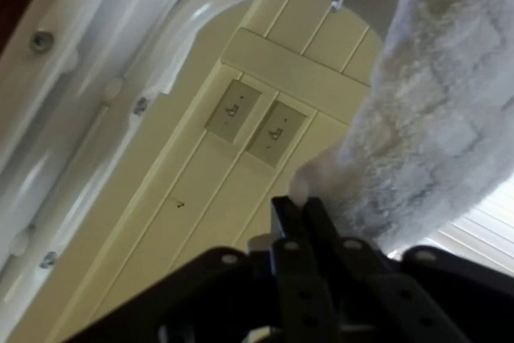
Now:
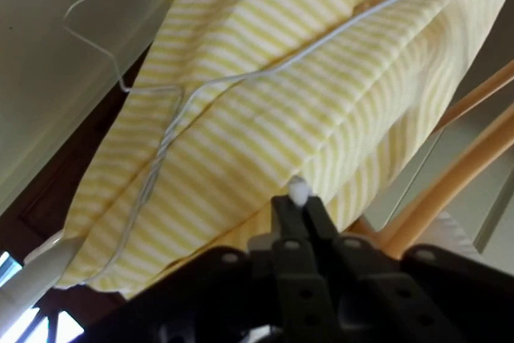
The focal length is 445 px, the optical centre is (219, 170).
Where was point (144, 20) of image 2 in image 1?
out of view
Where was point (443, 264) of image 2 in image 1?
on the gripper
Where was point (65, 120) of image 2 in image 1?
out of view
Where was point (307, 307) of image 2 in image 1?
on the gripper
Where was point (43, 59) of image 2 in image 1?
out of view
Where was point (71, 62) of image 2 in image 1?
out of view
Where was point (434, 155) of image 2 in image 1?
out of view
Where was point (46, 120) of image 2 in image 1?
out of view
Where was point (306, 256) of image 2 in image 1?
on the gripper
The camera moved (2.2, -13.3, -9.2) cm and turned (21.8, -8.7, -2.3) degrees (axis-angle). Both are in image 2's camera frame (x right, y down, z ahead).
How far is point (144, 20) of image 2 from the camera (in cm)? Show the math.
Same point in image 1: out of view, so can't triangulate
Depth ~ 165.3 cm
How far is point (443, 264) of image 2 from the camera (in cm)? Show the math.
Same point in image 1: it moves with the camera, so can't triangulate
Depth ~ 11.6 cm
